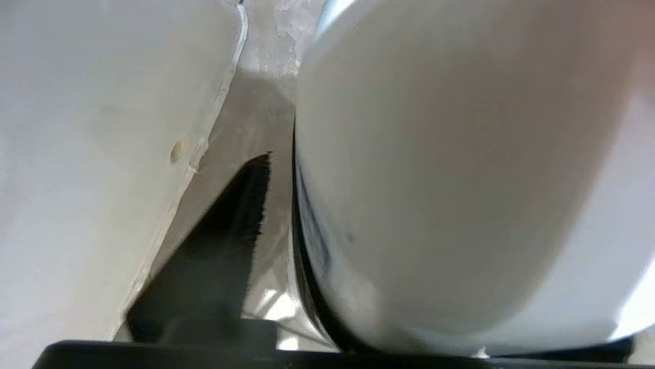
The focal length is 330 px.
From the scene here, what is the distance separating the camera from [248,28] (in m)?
0.332

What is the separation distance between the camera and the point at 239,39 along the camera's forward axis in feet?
1.063
